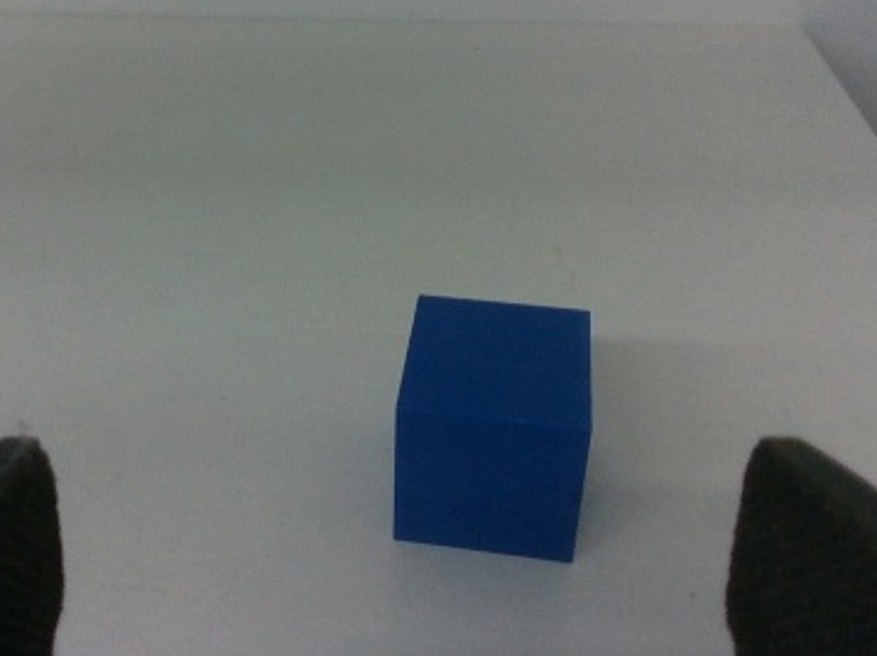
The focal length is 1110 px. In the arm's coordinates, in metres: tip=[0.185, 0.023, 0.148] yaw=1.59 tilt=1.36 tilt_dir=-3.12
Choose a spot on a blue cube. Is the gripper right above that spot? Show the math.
Blue cube: at (491, 427)
Spot straight below the gripper: below the image
Error right in the image ≈ 0.032 m
Error up in the image ≈ 0.123 m
Image right, in the arm's axes = (cos(yaw), sin(yaw)) = (cos(1.59), sin(1.59)) = (-0.019, 1.000)
Image up, in the arm's axes = (-sin(yaw), cos(yaw)) = (-1.000, -0.019)
Move = error right * image right + error up * image up = 0.032 * (-0.019, 1.000) + 0.123 * (-1.000, -0.019) = (-0.124, 0.030) m
New position = tip + move = (0.185, 0.023) + (-0.124, 0.030) = (0.061, 0.053) m
Distance to move = sqrt((-0.124)^2 + 0.030^2) = 0.128 m
Lined up (within 0.02 m)? 0.128 >= 0.02, so no
